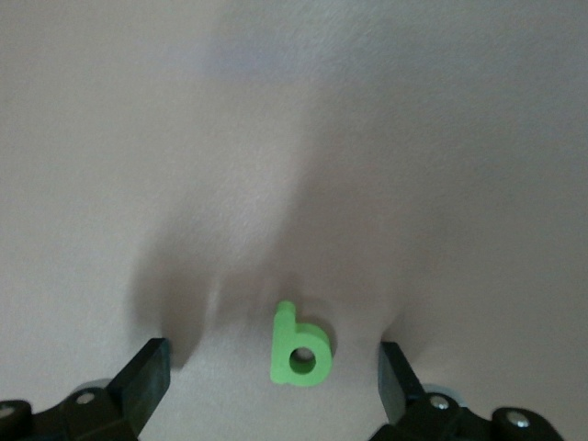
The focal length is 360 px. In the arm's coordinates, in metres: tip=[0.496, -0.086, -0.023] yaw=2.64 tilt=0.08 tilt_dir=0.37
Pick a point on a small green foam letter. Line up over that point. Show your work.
Small green foam letter: at (292, 335)
Spot straight below the gripper: (274, 359)
Offset right in the image ≈ 0.010 m
Offset up in the image ≈ 0.024 m
Image right, in the arm's axes = (cos(yaw), sin(yaw)) = (cos(2.64), sin(2.64)) = (-0.877, 0.481)
Image up, in the arm's axes = (-sin(yaw), cos(yaw)) = (-0.481, -0.877)
Move = offset right × image right + offset up × image up = 0.010 × (-0.877, 0.481) + 0.024 × (-0.481, -0.877) = (-0.020, -0.016) m
New position = tip + move = (0.496, -0.086) + (-0.020, -0.016) = (0.476, -0.102) m
Distance to move = √((-0.020)² + (-0.016)²) = 0.026 m
Lined up to begin with (within 0.02 m)? 0.026 ≥ 0.02, so no
